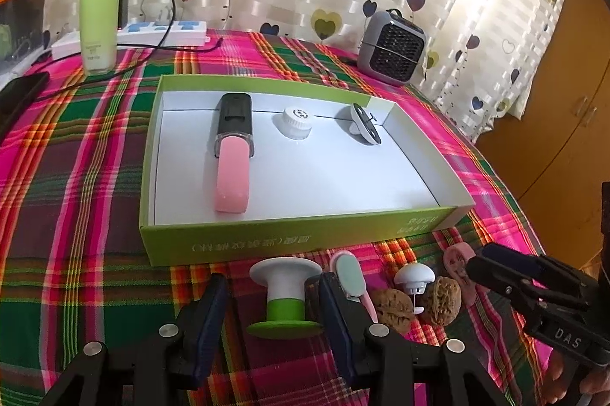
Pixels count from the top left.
Say the green bottle near (93, 56) is blown rightward. Does it drift toward the middle or the edge of the image?
a: the middle
b: the edge
a: the middle

If a laser dot intended for the green bottle near (93, 56) fell on the white round cap near (297, 122), would the dot be off to the right or left of where it should be?
a: left
b: right
b: right

If each object's y is its pixel distance from the top edge of the image, which is farther from zero, the green bottle near (93, 56) or the white round cap near (297, 122)?
a: the white round cap
b: the green bottle
a: the white round cap

